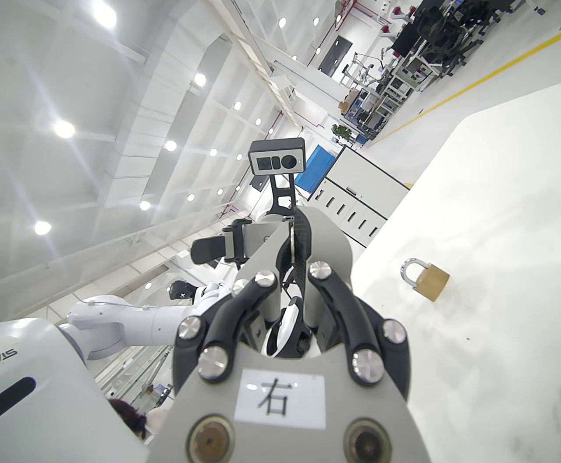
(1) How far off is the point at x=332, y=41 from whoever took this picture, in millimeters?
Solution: About 5862 millimeters
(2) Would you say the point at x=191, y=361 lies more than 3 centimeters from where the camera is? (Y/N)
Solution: Y
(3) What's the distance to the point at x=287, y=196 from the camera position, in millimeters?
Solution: About 299 millimeters
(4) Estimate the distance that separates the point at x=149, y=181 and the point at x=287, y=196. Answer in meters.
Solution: About 4.545 meters
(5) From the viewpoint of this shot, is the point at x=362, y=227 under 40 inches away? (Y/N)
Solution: N
